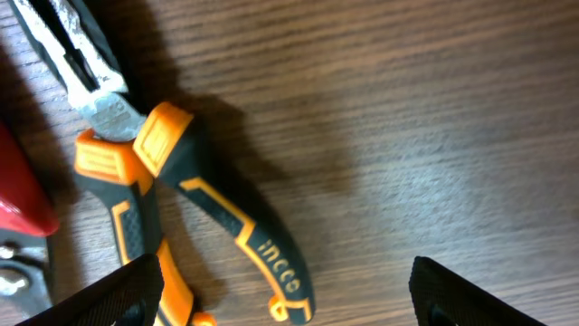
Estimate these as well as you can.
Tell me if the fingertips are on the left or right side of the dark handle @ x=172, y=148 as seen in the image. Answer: right
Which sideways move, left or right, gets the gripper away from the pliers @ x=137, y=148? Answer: right
